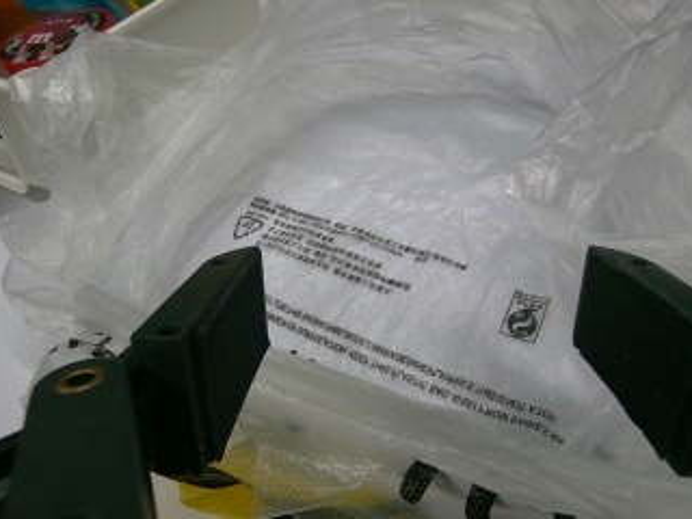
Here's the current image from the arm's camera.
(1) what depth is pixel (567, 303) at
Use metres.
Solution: 0.183 metres.
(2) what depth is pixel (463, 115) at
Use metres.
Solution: 0.275 metres.
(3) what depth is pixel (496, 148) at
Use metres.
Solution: 0.252 metres.
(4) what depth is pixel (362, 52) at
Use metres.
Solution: 0.275 metres.
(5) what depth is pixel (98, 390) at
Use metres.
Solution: 0.064 metres.
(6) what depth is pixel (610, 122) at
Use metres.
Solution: 0.131 metres.
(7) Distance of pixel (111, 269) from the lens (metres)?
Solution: 0.205 metres.
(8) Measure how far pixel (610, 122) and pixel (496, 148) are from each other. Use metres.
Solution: 0.123 metres.
